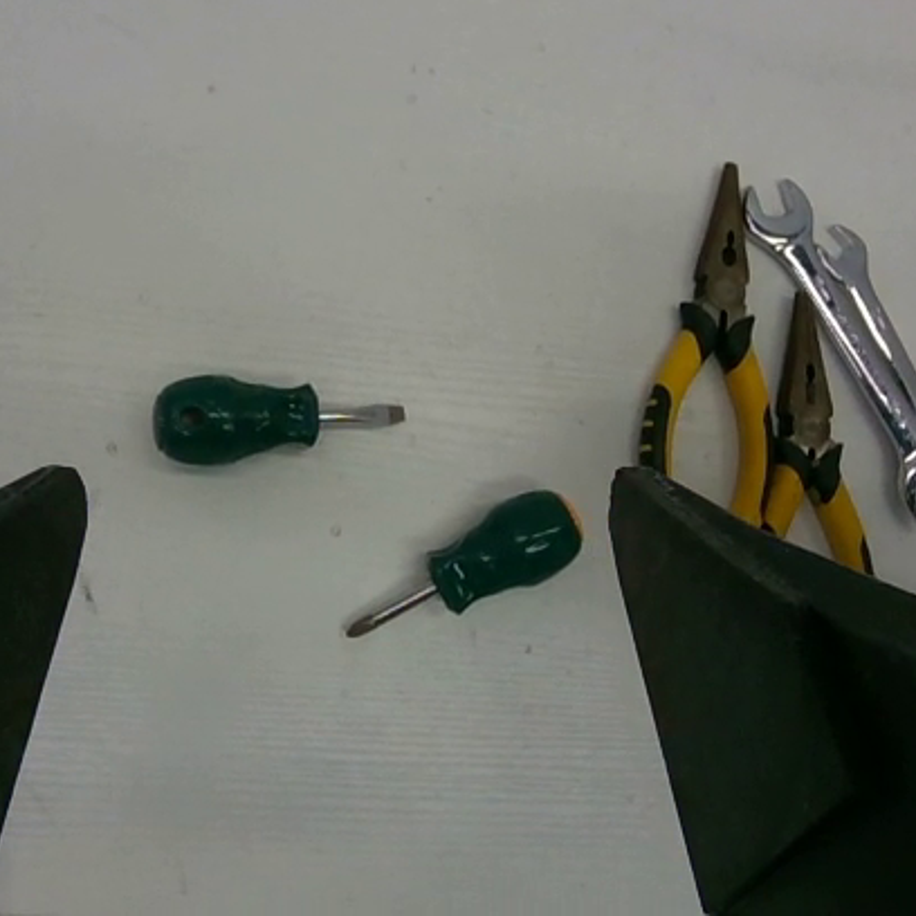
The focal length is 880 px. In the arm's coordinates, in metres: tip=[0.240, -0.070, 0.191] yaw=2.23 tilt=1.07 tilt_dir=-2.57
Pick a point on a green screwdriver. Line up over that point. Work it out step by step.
Green screwdriver: at (524, 539)
Where the gripper would land: (286, 520)
Offset right in the image ≈ 0.086 m
Offset up in the image ≈ -0.008 m
Image right, in the arm's axes = (cos(yaw), sin(yaw)) = (cos(2.23), sin(2.23)) = (-0.612, 0.790)
Image up, in the arm's axes = (-sin(yaw), cos(yaw)) = (-0.790, -0.612)
Move = offset right * image right + offset up * image up = 0.086 * (-0.612, 0.790) + (-0.008) * (-0.790, -0.612) = (-0.046, 0.073) m
Target = tip + move = (0.240, -0.070) + (-0.046, 0.073) = (0.194, 0.003) m
Length of the move = sqrt((-0.046)^2 + 0.073^2) = 0.086 m
Lined up to begin with (within 0.02 m)? 0.086 >= 0.02, so no
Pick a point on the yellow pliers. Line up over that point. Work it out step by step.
Yellow pliers: at (715, 319)
Where the gripper would land: (286, 520)
Offset right in the image ≈ 0.178 m
Offset up in the image ≈ 0.084 m
Image right, in the arm's axes = (cos(yaw), sin(yaw)) = (cos(2.23), sin(2.23)) = (-0.612, 0.790)
Image up, in the arm's axes = (-sin(yaw), cos(yaw)) = (-0.790, -0.612)
Move = offset right * image right + offset up * image up = 0.178 * (-0.612, 0.790) + 0.084 * (-0.790, -0.612) = (-0.175, 0.089) m
Target = tip + move = (0.240, -0.070) + (-0.175, 0.089) = (0.065, 0.019) m
Length of the move = sqrt((-0.175)^2 + 0.089^2) = 0.196 m
Lined up to begin with (within 0.02 m)? 0.196 >= 0.02, so no
